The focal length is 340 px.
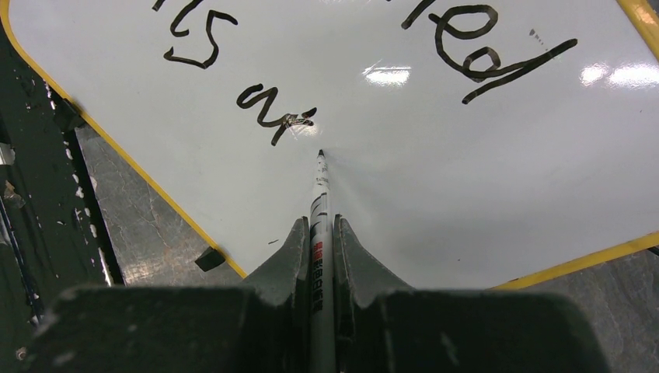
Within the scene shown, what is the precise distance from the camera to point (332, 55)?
6.44 inches

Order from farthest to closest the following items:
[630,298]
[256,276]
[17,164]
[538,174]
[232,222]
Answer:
1. [630,298]
2. [17,164]
3. [232,222]
4. [538,174]
5. [256,276]

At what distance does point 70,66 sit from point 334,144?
19.9cm

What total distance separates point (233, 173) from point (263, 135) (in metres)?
0.041

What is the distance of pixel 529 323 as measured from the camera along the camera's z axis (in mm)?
32

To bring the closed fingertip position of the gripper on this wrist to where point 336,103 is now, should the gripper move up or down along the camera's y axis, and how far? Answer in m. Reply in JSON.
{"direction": "up", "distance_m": 0.060}

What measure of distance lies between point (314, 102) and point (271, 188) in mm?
67

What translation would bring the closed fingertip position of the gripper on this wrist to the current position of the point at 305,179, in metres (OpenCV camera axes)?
(-0.012, -0.021, 0.056)

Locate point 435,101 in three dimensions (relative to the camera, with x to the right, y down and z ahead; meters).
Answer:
(0.050, -0.040, 0.156)

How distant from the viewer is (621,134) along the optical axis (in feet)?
0.448

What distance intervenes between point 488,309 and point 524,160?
145 mm

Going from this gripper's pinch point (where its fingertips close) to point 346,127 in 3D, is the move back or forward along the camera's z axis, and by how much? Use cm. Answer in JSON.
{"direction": "forward", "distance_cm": 2.9}

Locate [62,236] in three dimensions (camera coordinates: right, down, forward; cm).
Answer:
(-22.1, 4.1, 27.7)

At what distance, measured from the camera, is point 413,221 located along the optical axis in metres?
0.191

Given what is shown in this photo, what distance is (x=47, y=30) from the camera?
22.4 centimetres

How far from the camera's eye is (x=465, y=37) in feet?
0.459

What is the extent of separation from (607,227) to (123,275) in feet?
1.107

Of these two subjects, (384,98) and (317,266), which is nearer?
(317,266)

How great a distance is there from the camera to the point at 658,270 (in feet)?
1.200

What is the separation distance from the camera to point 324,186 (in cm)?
16.2

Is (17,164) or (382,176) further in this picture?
(17,164)

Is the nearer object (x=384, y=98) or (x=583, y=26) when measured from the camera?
(x=583, y=26)

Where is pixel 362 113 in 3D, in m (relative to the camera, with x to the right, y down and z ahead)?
(0.018, -0.038, 0.172)

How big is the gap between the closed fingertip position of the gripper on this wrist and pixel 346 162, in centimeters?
5.1

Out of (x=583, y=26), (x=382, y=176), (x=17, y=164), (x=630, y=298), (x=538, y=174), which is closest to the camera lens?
(x=583, y=26)

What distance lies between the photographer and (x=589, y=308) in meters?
0.355
